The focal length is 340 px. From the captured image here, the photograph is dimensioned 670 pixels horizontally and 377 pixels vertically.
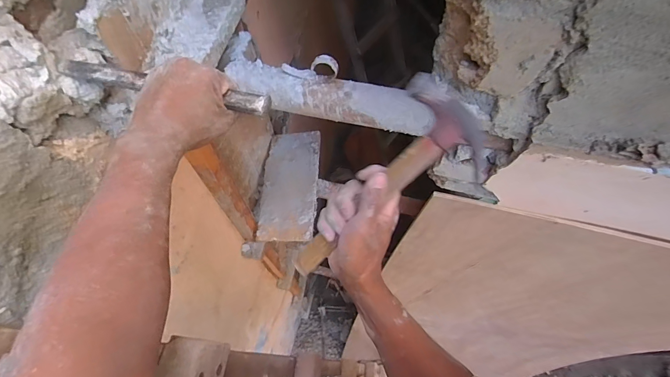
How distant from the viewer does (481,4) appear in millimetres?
385

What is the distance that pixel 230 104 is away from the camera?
36.6cm

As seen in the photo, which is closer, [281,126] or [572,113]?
[572,113]

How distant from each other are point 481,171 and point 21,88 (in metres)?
0.676

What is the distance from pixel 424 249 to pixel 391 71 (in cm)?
148.5

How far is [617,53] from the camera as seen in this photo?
0.373 metres

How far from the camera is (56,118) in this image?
1.338 ft

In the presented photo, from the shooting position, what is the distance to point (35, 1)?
0.399 m

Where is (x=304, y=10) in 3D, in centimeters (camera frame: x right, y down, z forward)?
(-13.5, -79.2, 150.0)

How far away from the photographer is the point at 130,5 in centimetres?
45.8

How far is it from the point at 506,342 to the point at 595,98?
5.729 feet

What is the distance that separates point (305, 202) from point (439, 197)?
0.437 metres

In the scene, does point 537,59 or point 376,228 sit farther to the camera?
point 537,59

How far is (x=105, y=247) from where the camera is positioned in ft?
0.768

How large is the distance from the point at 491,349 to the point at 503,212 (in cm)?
155.2

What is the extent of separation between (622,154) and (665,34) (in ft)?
0.654

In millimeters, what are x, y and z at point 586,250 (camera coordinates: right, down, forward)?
(642, 157, 861)

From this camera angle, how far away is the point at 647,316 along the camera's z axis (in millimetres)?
1194

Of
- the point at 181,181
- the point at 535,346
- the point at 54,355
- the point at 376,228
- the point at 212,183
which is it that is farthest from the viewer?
the point at 535,346

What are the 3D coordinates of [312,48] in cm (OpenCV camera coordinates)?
(-10.7, -66.2, 159.6)

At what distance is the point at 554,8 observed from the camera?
364 mm

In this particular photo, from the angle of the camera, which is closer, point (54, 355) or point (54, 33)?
point (54, 355)

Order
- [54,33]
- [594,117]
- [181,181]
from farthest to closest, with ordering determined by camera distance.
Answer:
[181,181] > [594,117] > [54,33]
